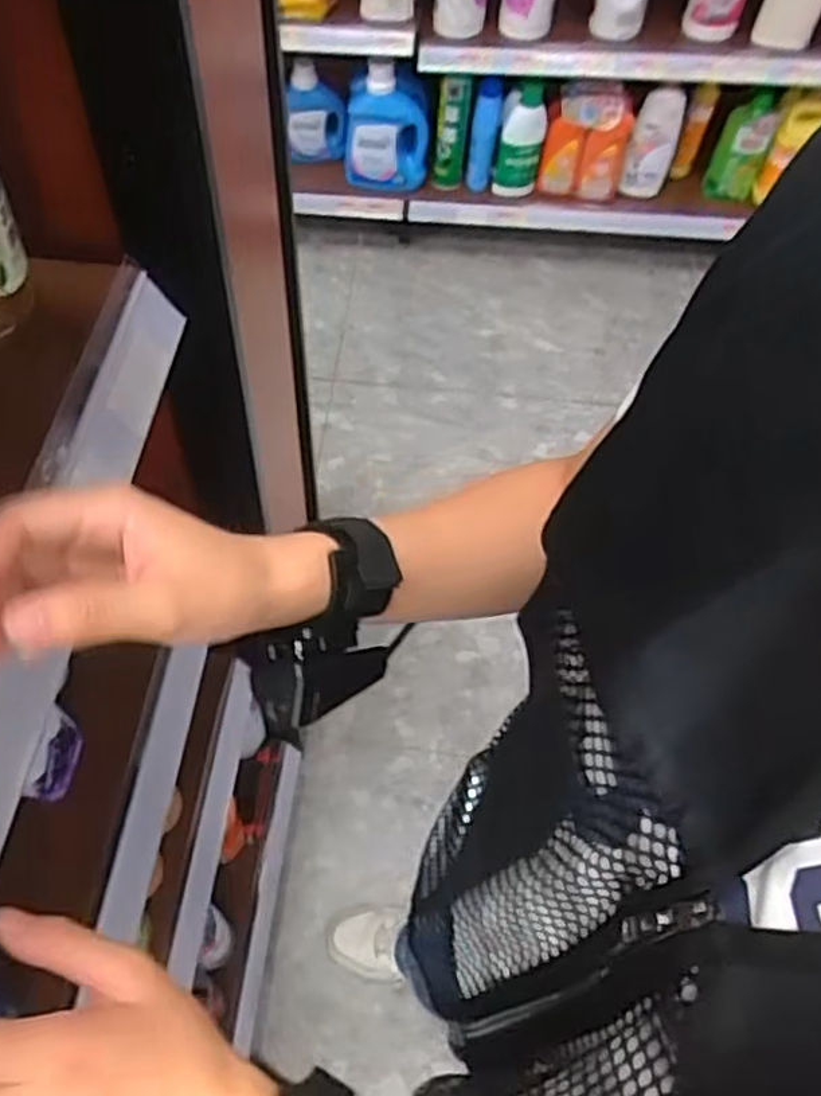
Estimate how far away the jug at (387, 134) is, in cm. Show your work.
Opposite edges: (391, 60), (384, 192)
True span ≈ 26.8 cm
Apparent span = √((391 - 384)² + (192 - 60)²) = 132 px
Focal length ≈ 840 px
Distance from the camera = focal length × true span / apparent span = 840 × 26.8 / 132 = 170.5 cm
